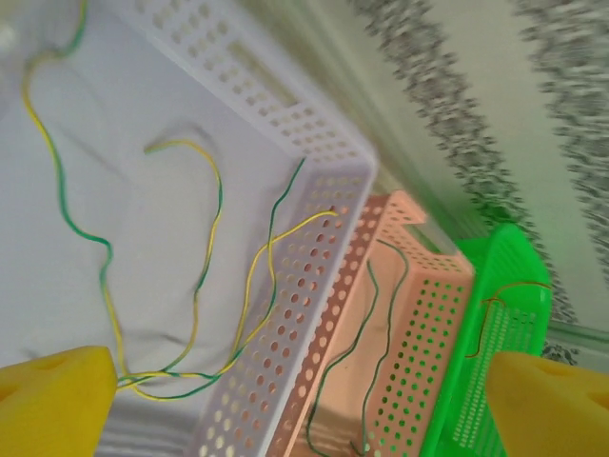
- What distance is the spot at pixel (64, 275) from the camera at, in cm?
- 26.0 cm
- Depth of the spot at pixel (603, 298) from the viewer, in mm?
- 617 mm
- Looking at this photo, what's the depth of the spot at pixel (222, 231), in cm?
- 33.5 cm
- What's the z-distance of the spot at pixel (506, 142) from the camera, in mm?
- 431 mm
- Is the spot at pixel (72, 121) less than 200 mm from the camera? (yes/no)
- no
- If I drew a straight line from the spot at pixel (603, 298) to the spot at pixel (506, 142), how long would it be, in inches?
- 15.4 in
